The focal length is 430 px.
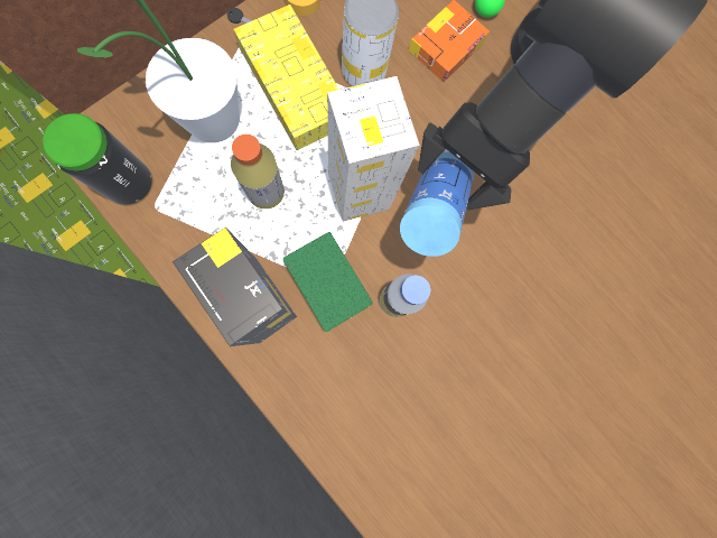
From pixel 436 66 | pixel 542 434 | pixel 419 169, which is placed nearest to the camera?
pixel 419 169

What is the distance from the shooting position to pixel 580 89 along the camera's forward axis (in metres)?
0.375

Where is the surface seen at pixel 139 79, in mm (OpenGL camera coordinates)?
(-310, 269, -606)

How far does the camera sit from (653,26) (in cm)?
31.9

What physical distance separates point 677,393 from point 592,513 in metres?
0.201

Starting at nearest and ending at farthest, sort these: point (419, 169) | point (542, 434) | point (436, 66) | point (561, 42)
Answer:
point (561, 42), point (419, 169), point (542, 434), point (436, 66)

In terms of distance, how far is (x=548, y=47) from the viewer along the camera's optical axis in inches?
14.42

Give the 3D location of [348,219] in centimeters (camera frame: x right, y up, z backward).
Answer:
(-1.3, 6.8, -58.8)

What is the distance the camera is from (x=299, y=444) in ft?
1.793

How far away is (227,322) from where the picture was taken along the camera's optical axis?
39.4cm

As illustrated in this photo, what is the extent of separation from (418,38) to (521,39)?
14.9cm

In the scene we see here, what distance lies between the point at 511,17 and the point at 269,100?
396 mm

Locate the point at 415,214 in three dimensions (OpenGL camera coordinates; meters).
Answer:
(0.056, 0.054, -0.426)

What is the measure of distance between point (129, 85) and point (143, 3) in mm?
250

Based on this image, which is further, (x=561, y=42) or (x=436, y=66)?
(x=436, y=66)

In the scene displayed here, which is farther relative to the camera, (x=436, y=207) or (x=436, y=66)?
(x=436, y=66)

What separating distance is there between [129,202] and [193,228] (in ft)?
0.284

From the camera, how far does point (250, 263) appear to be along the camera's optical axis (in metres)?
0.403

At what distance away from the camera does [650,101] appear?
655 mm

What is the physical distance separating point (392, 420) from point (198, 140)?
463 mm

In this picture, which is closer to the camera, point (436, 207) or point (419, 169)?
point (436, 207)

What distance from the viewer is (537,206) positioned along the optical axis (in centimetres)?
61.7

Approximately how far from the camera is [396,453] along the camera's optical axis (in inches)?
21.75
